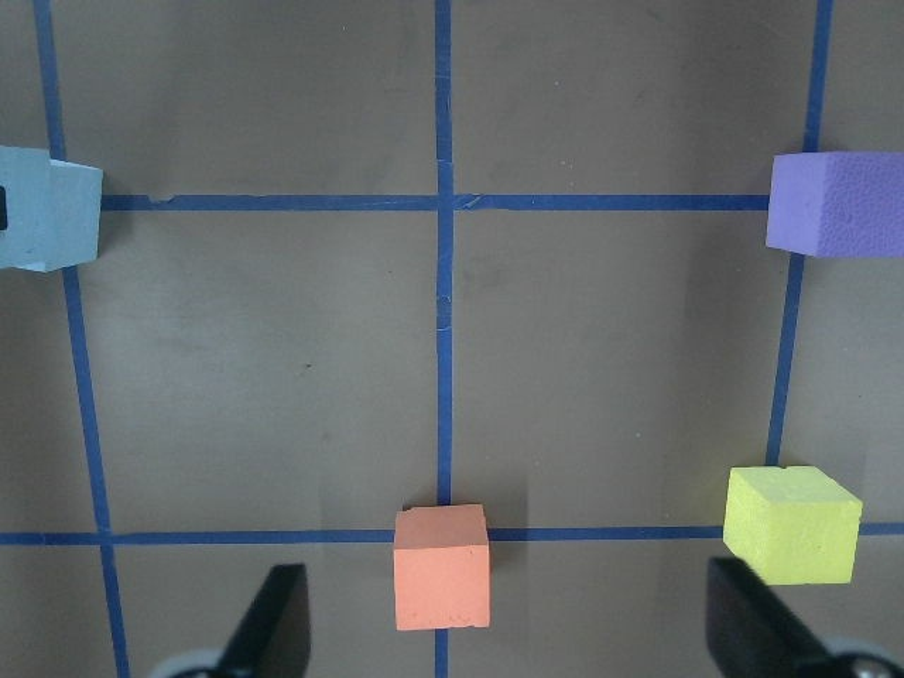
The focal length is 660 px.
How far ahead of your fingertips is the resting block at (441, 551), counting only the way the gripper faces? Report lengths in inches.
Roughly 9.7 in
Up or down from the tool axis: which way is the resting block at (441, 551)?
Down
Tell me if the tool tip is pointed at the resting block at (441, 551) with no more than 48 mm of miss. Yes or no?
No
